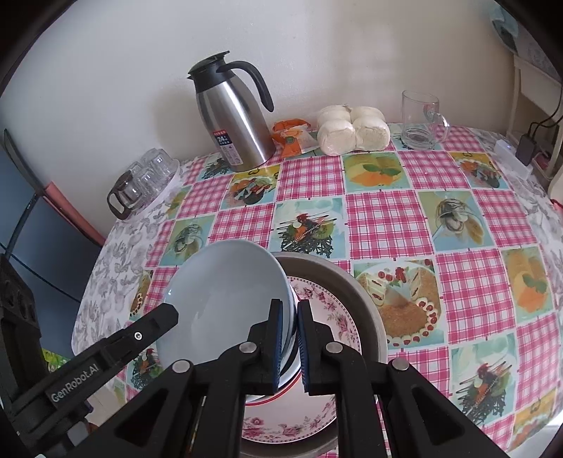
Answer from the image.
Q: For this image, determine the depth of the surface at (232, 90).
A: ~13.1 inches.
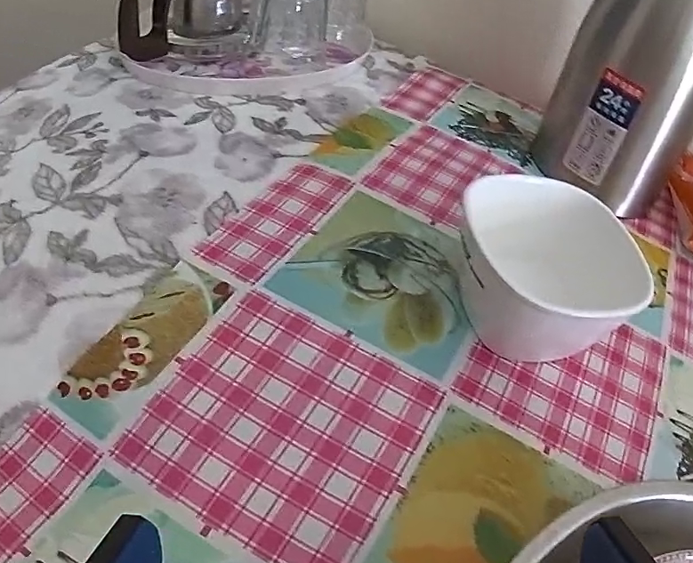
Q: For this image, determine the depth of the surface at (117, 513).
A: ~8.3 inches.
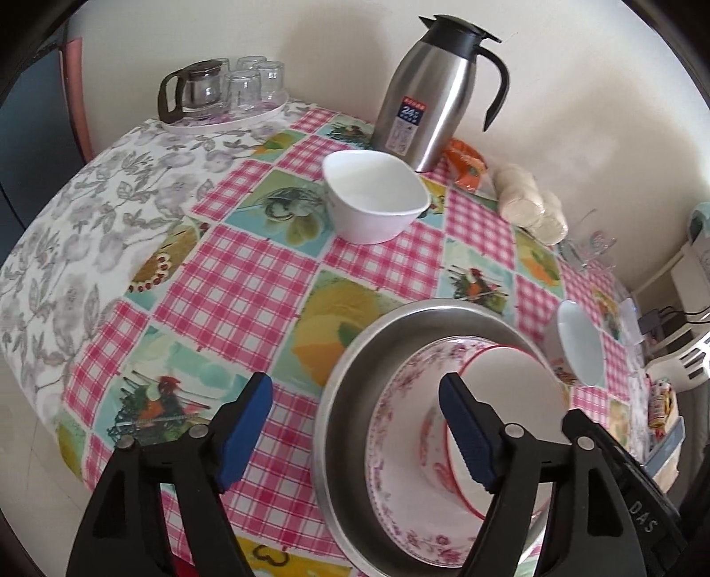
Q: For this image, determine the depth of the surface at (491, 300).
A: ~12.0 inches.
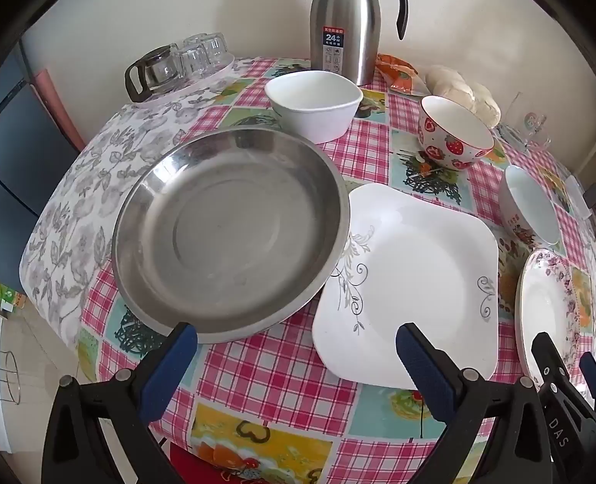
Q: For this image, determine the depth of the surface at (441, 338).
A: ~6.4 inches.
